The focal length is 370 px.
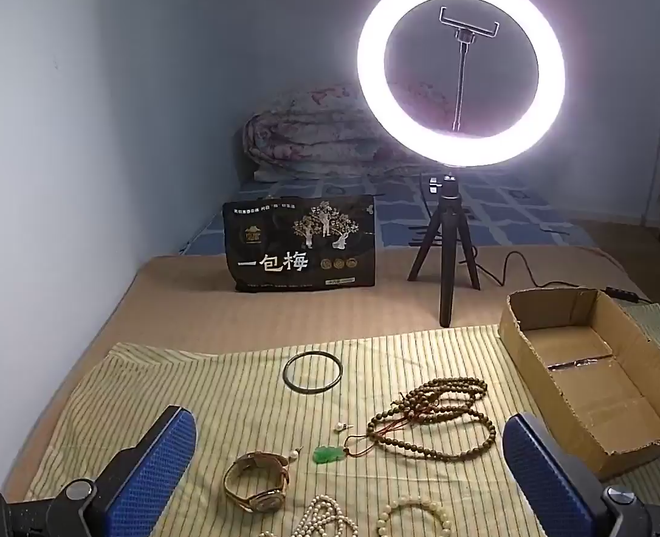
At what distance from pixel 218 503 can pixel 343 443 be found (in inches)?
5.37

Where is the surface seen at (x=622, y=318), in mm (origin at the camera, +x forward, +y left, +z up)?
(382, -385, -55)

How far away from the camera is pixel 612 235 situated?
1.560 meters

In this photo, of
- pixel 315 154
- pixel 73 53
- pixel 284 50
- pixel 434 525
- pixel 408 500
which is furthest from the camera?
pixel 284 50

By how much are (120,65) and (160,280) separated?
0.431 metres

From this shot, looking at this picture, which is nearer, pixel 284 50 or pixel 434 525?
pixel 434 525

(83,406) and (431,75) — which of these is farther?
(431,75)

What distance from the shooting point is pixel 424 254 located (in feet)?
1.908

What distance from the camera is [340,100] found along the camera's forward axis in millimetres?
1138

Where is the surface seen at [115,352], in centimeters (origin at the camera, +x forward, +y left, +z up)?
(46.7, 31.0, -11.3)

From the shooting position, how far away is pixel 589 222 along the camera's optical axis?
1.702 meters

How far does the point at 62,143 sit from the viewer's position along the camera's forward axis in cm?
44.2

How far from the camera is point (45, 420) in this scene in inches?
13.78

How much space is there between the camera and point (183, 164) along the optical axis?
86.3 centimetres

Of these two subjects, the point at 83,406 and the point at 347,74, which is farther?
the point at 347,74

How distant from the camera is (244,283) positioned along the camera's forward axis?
1.977ft

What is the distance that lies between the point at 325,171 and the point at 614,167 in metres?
1.607

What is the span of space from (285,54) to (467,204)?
98.6 centimetres

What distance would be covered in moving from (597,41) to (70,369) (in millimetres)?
2300

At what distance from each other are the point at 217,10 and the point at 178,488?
4.238 feet

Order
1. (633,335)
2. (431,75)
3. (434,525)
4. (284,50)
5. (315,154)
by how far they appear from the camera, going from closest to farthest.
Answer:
(434,525) → (633,335) → (315,154) → (284,50) → (431,75)

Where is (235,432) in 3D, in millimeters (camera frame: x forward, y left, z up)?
(354, 100, -168)

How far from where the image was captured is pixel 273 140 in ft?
3.905
